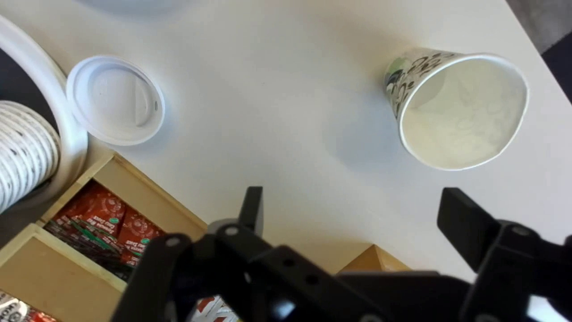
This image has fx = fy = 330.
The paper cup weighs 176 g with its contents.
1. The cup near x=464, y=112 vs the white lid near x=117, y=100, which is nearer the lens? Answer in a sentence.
It's the cup.
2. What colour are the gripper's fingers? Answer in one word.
Black
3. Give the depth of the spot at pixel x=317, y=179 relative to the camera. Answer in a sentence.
The camera is 0.391 meters from the spot at pixel x=317, y=179.
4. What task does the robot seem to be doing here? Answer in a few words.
Preparing a drink in a paper cup
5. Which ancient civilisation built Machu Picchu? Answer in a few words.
The Inca
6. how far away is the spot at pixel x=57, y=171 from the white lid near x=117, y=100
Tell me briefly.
Around 0.096 meters.
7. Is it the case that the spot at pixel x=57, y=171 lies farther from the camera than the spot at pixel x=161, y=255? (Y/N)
Y
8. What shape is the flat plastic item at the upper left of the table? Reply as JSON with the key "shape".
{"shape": "round"}
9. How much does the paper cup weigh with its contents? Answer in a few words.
176 g
